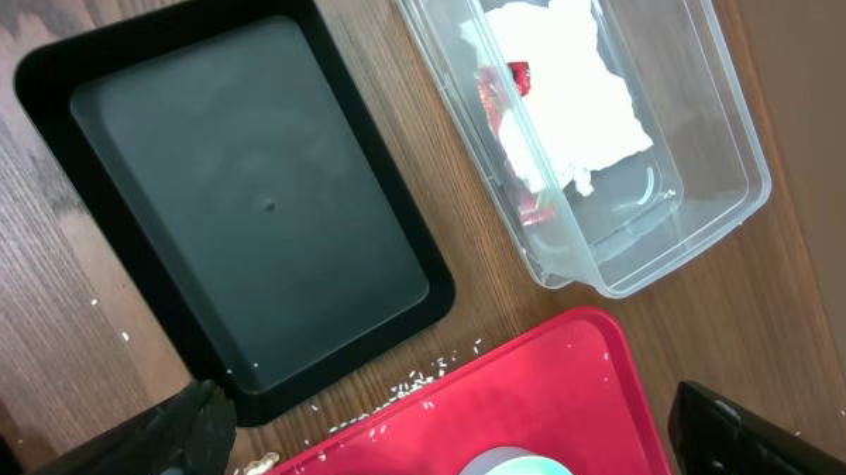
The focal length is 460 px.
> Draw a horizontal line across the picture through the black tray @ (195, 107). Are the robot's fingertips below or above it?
below
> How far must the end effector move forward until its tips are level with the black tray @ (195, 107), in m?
0.27
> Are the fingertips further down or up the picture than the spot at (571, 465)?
up
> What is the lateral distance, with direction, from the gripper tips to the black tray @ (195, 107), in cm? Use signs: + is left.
19
